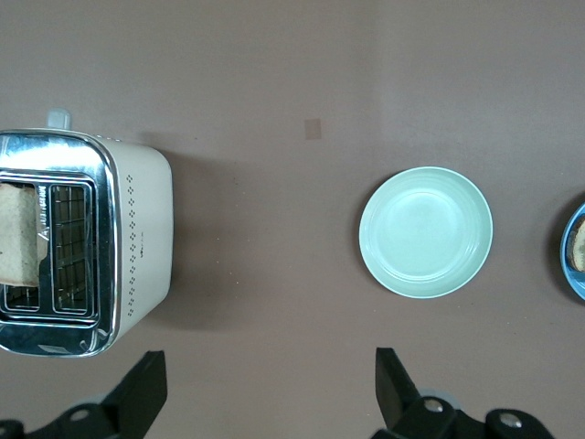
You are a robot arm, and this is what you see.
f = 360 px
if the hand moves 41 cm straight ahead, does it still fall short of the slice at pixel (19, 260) no
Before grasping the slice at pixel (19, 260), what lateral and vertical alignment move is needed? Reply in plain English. The gripper is lined up with the slice at pixel (19, 260) once it moves 28.0 cm to the left and 0.6 cm up.
